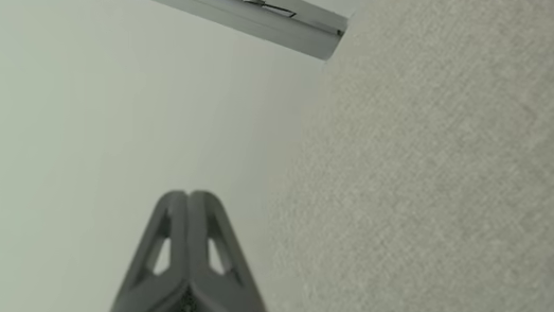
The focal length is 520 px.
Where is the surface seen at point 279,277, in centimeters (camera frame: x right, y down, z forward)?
(0.1, 8.1, 35.0)

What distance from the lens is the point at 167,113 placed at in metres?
0.74

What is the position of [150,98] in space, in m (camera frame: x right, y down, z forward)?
(-0.179, -0.083, 0.726)

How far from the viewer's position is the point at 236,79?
727 millimetres

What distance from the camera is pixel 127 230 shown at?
86.6 centimetres

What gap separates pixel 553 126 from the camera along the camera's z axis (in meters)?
0.19

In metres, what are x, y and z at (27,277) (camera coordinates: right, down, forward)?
(-0.467, 0.228, 0.911)

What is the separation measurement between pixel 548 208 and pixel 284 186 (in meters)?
0.24

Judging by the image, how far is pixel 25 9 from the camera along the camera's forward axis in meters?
0.63

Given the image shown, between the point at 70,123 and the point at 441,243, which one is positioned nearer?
the point at 441,243

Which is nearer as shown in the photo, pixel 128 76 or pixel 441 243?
pixel 441 243

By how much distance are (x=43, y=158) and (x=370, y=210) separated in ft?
2.09

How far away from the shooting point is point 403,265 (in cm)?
23.9

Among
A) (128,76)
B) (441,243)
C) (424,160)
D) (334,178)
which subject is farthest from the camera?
(128,76)

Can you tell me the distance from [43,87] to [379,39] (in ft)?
1.73

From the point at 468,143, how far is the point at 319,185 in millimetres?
129

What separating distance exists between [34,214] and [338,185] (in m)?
0.68

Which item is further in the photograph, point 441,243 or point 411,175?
point 411,175

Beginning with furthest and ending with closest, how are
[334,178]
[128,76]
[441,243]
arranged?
[128,76]
[334,178]
[441,243]

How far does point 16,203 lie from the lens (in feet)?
2.65

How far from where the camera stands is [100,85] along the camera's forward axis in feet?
2.31

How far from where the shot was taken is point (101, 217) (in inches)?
33.25

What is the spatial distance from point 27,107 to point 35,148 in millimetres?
72
